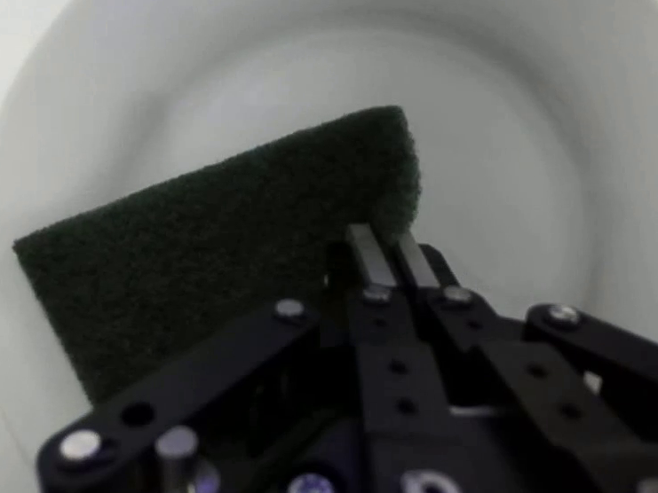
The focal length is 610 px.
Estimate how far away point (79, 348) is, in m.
0.176
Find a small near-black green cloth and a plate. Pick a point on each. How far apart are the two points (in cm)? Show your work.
Small near-black green cloth: at (200, 248), depth ≈ 17.3 cm
Plate: at (298, 9), depth ≈ 19.1 cm
Difference across the image ≈ 8.0 cm
Depth difference = 19.1 - 17.3 = 1.8 cm
Total distance = √(difference across the image² + depth difference²) = √(8.0² + 1.8²) = 8.2 cm
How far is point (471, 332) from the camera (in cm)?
11.6
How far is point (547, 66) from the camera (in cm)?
19.4
